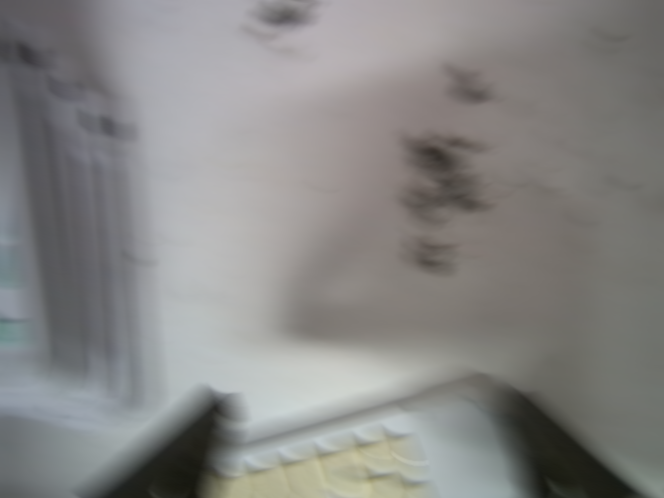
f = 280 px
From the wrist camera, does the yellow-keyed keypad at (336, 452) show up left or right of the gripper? left
